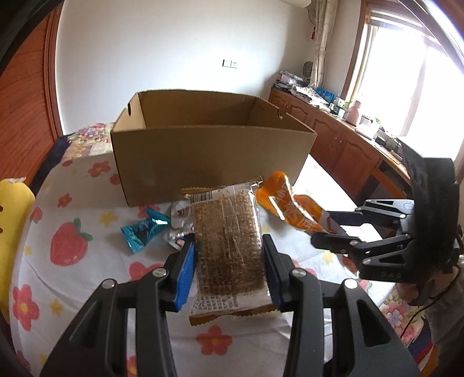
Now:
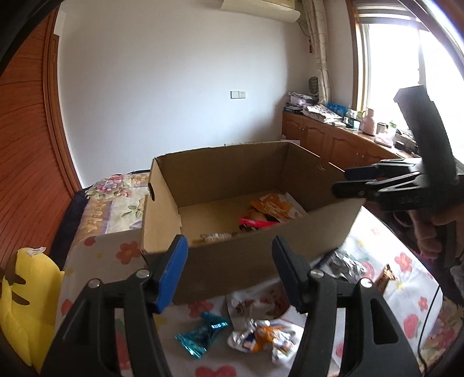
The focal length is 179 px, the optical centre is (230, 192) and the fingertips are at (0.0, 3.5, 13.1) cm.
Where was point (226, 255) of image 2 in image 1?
[175, 144]
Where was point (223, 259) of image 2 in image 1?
[172, 148]
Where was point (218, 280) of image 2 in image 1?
[166, 176]
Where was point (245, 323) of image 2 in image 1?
[182, 223]
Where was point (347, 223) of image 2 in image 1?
[295, 162]
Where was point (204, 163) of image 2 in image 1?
[176, 101]
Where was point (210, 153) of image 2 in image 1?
[183, 94]
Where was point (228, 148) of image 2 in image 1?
[199, 92]
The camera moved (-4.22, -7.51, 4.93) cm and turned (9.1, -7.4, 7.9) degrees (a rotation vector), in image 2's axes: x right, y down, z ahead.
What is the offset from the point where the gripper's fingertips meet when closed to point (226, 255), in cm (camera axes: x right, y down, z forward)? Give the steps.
In image 1: (175, 144)
Lens distortion: too large to triangulate
Depth ≈ 15.9 cm
Right of the camera ≈ -0.3 cm
Down from the camera ≈ 5.9 cm
Offset = (right, down, depth) − fingertips = (-0.3, 5.9, 15.9) − (0.0, 3.5, 13.1) = (-0.3, 2.4, 2.8) cm
Between the fingers? no
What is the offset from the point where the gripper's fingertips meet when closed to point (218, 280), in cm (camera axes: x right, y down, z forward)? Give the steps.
In image 1: (166, 176)
Lens distortion: too large to triangulate
Depth ≈ 18.4 cm
Right of the camera ≈ -1.3 cm
Down from the camera ≈ 10.0 cm
Offset = (right, down, depth) − fingertips = (-1.3, 10.0, 18.4) − (0.0, 3.5, 13.1) = (-1.3, 6.5, 5.3) cm
Between the fingers? no
